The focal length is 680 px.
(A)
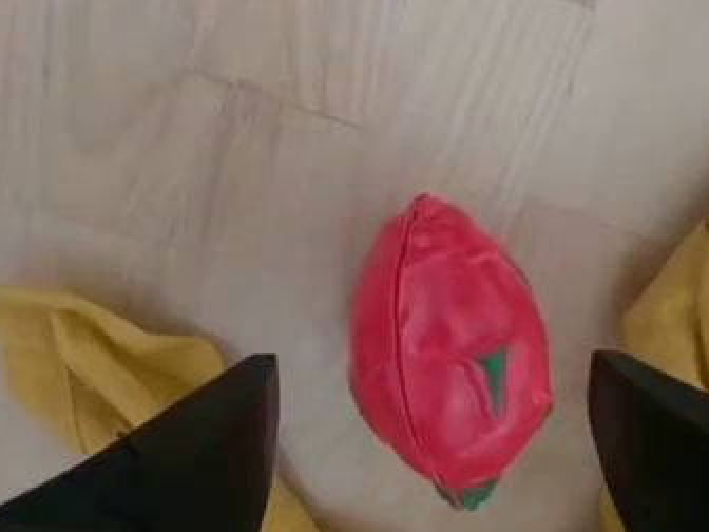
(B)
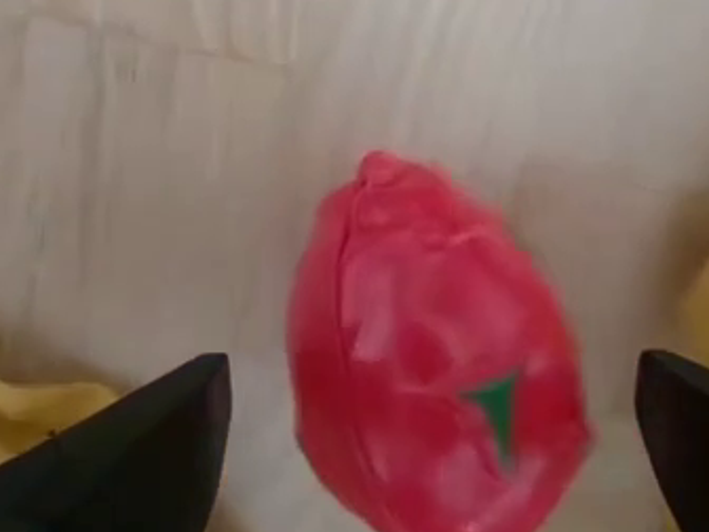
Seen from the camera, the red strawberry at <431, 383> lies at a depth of 9.4cm.
